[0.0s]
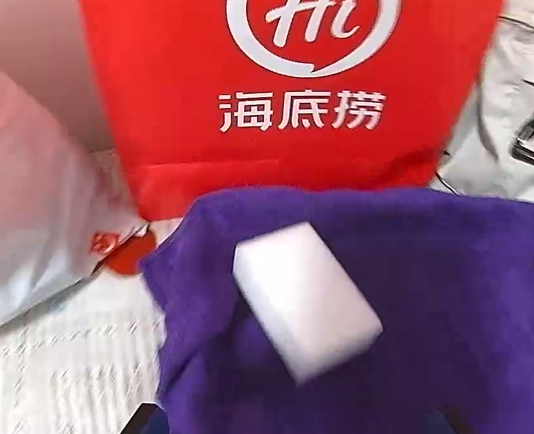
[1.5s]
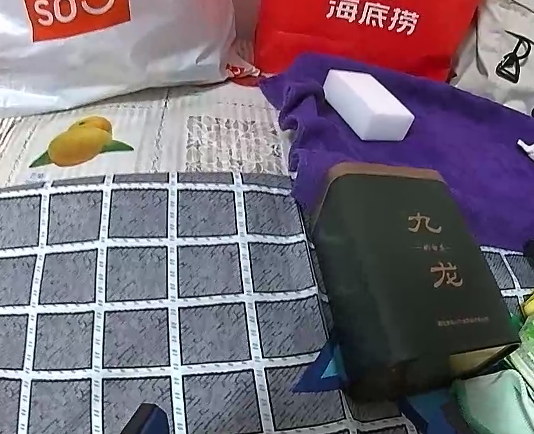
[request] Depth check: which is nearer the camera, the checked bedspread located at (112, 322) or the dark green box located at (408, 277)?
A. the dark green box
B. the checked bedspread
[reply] A
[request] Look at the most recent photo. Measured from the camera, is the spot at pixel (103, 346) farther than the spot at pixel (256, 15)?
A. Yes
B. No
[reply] B
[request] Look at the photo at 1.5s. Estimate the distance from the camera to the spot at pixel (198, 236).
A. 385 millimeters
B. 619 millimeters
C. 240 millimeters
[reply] C
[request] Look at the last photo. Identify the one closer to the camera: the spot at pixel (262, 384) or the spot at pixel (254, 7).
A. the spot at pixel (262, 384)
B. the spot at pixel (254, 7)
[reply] A
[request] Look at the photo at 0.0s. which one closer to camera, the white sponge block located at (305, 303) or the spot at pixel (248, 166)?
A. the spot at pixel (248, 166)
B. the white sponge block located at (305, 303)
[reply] B
